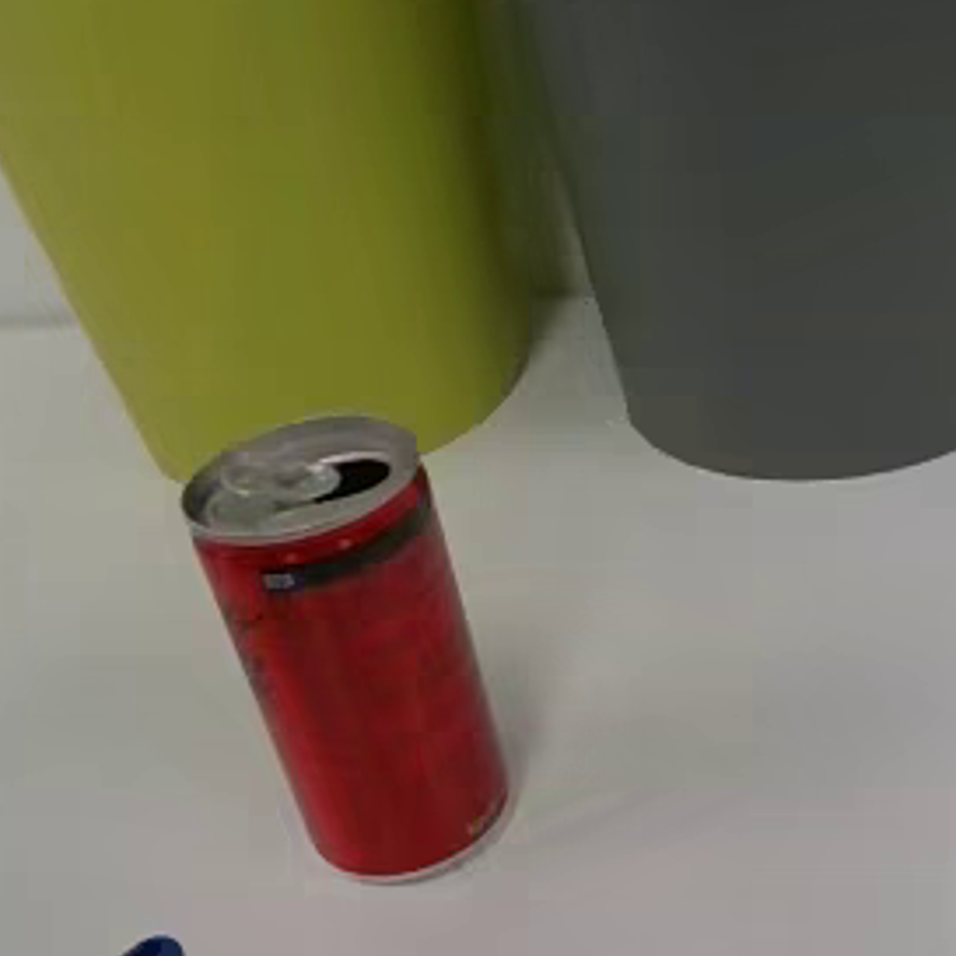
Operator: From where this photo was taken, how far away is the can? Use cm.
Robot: 29.5 centimeters.
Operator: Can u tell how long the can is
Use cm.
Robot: 11.0 centimeters.
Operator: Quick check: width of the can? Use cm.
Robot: 4.9 centimeters.
